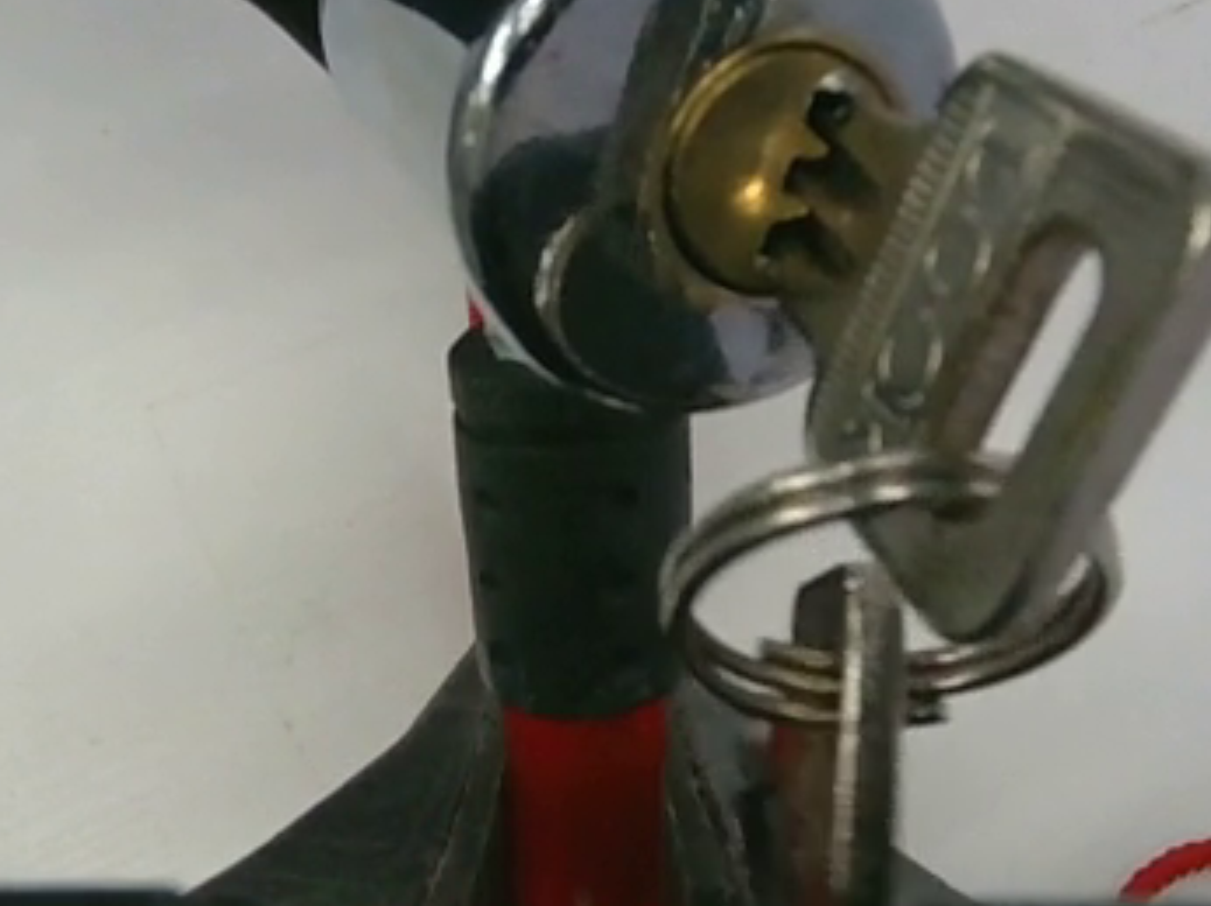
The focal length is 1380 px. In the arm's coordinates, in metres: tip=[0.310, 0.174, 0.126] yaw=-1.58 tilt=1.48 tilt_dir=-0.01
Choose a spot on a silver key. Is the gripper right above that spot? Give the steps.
Silver key: at (1037, 176)
Going straight down, the gripper lands at: (587, 669)
Offset right in the picture ≈ 0.020 m
Offset up in the picture ≈ -0.020 m (as if seen from straight overhead; perspective puts the point's pixel above the landing spot)
Picture right, in the arm's axes = (cos(yaw), sin(yaw)) = (cos(-1.58), sin(-1.58)) = (-0.009, -1.000)
Picture up, in the arm's axes = (-sin(yaw), cos(yaw)) = (1.000, -0.009)
Move = offset right · picture right + offset up · picture up = 0.020 · (-0.009, -1.000) + (-0.020) · (1.000, -0.009) = (-0.020, -0.020) m
New position = tip + move = (0.310, 0.174) + (-0.020, -0.020) = (0.290, 0.154) m
Distance to move = √((-0.020)² + (-0.020)²) = 0.028 m
Lined up (within 0.02 m)? 0.028 ≥ 0.02, so no
